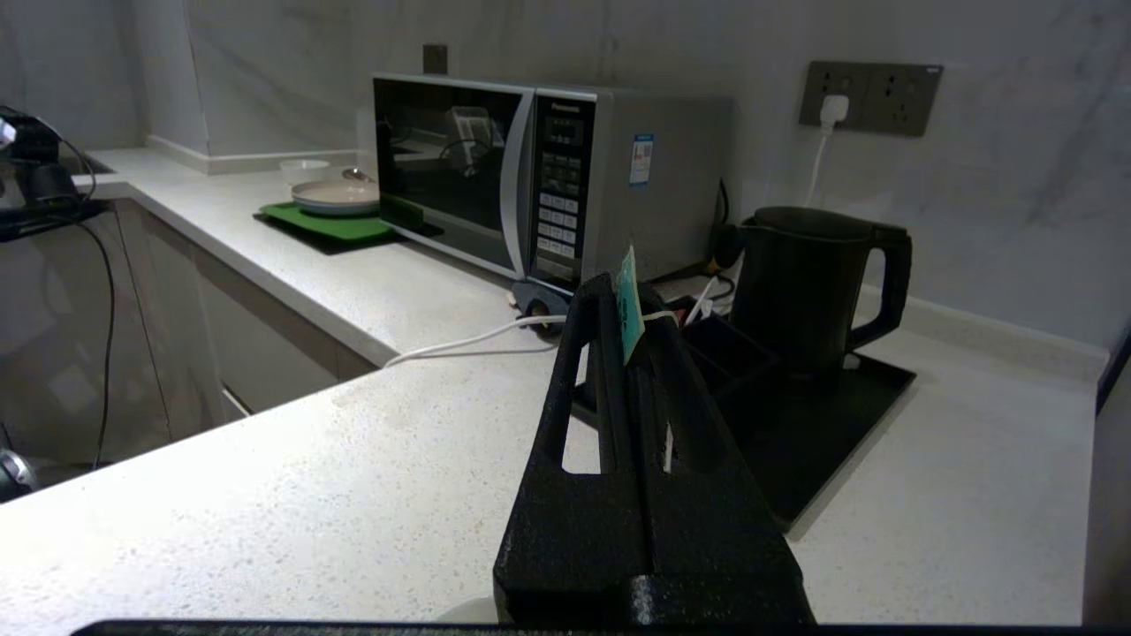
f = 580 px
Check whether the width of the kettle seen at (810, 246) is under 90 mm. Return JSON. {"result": false}
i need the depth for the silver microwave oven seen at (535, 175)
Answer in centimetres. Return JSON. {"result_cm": 72.8}
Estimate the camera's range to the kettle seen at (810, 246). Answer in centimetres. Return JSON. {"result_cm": 55.0}
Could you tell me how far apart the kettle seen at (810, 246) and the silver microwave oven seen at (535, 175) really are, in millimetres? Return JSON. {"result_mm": 345}
